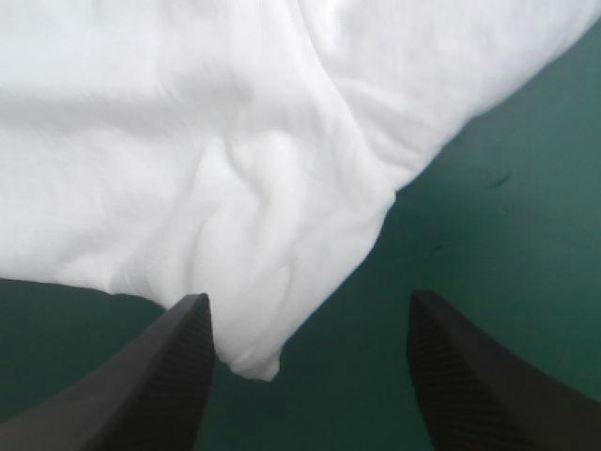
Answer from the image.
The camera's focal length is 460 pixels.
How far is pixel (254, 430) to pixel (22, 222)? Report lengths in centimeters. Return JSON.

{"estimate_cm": 13.6}

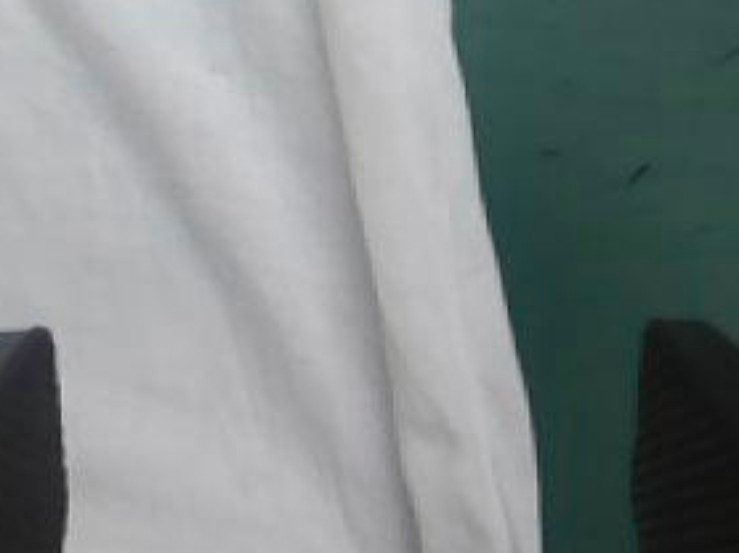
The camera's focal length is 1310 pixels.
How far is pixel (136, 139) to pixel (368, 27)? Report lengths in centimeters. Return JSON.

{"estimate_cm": 5.8}

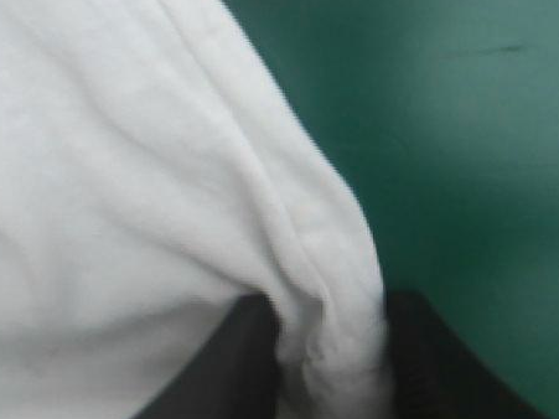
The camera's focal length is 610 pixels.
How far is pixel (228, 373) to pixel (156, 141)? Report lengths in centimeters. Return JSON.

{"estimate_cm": 4.2}

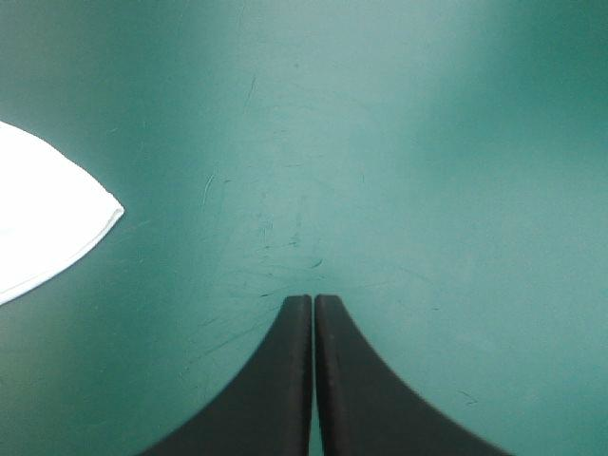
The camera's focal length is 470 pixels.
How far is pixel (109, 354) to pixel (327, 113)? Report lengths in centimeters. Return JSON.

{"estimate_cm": 23.5}

